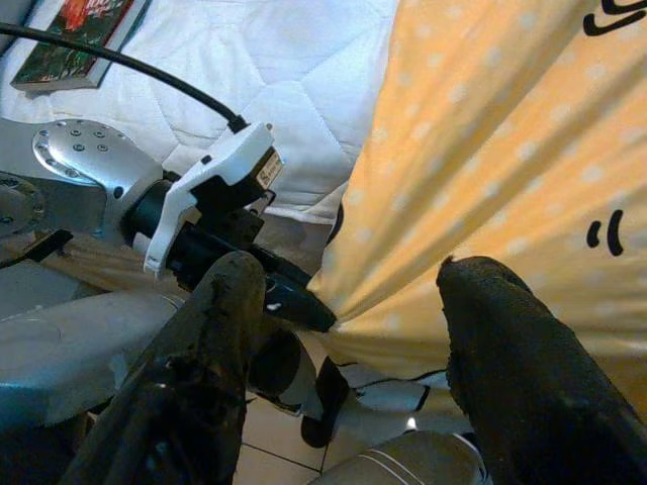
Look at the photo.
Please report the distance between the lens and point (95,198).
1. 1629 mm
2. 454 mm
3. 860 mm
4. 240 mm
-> 4.
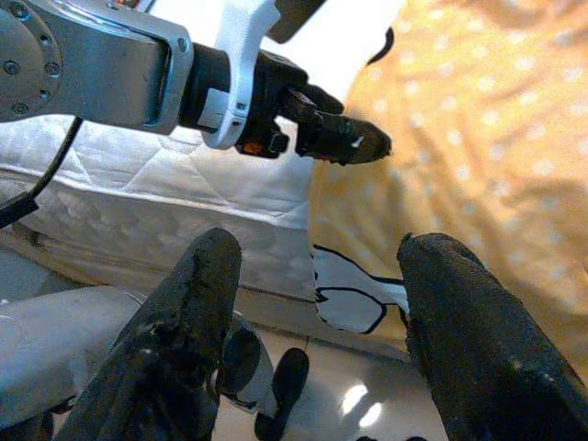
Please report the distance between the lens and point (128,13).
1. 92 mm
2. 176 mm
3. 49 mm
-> 2.
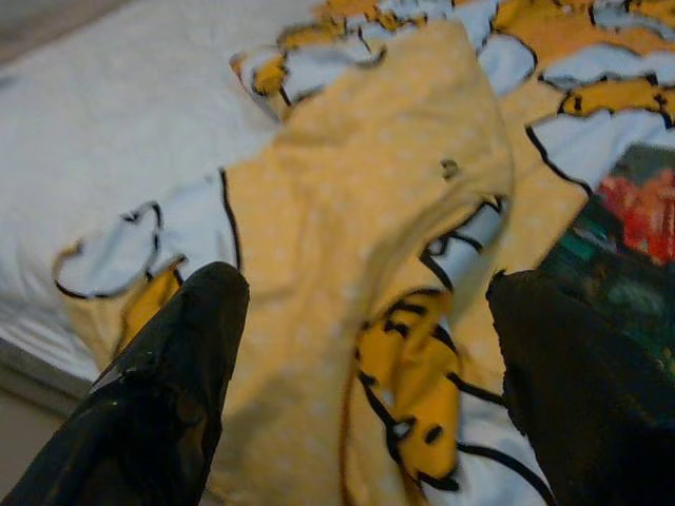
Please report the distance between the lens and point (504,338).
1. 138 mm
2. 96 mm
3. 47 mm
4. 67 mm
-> 2.
